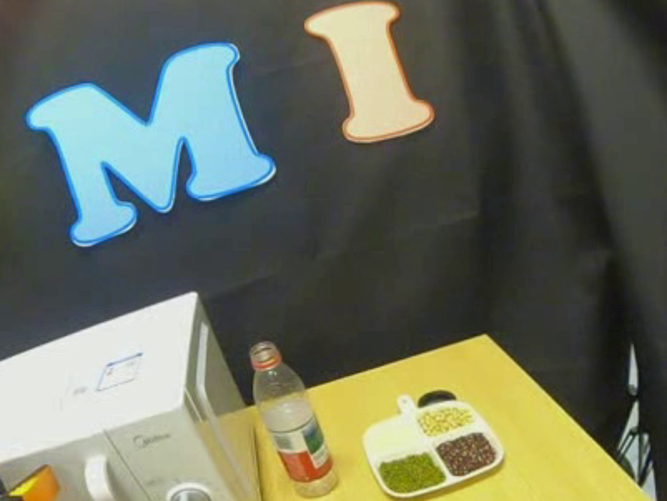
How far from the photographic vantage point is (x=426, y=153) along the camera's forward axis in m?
0.839

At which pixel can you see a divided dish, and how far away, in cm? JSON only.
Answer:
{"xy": [433, 446], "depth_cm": 57.2}

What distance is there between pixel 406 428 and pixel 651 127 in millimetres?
628

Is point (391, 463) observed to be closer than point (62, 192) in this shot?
Yes

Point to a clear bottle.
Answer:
[293,418]

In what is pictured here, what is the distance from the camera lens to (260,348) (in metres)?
0.533

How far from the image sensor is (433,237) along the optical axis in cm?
85.7

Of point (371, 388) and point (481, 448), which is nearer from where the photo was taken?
point (481, 448)

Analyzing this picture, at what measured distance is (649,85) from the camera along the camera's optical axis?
689 millimetres

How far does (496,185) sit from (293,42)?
1.376 ft

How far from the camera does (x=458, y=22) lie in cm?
81.2

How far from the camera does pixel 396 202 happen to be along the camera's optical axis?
2.758 feet

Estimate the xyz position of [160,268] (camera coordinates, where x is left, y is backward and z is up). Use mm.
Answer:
(263, -785, -22)

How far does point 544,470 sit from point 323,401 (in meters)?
0.355

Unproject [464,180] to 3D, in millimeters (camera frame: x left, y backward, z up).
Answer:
(-211, -854, 137)

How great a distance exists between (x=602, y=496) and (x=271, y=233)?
0.609 m

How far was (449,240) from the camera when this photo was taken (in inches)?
33.99

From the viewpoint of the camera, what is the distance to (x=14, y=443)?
39.9 centimetres

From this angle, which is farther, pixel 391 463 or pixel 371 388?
pixel 371 388
